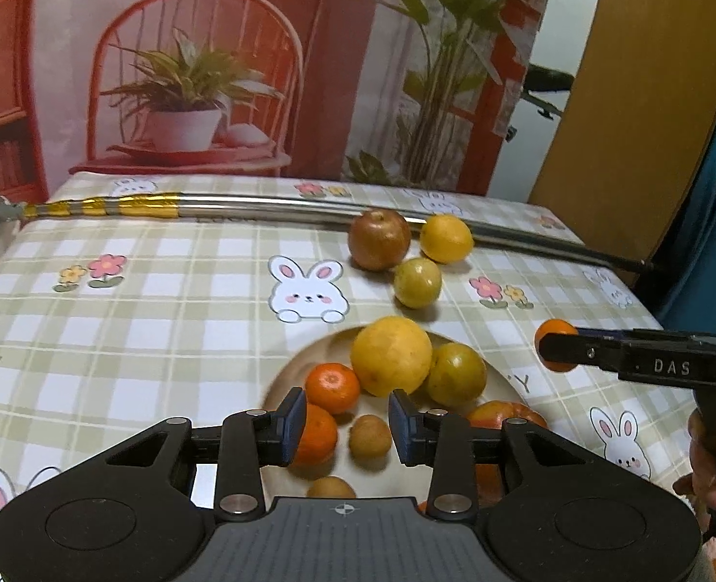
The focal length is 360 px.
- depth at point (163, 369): 23.5 centimeters.
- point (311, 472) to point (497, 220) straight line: 50.9 centimeters.
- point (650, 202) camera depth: 54.7 centimeters.
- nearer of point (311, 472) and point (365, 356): Point (311, 472).
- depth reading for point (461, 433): 8.9 centimeters.
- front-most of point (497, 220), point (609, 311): Point (609, 311).
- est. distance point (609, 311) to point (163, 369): 54.0 centimeters.
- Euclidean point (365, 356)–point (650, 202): 71.1 centimeters.
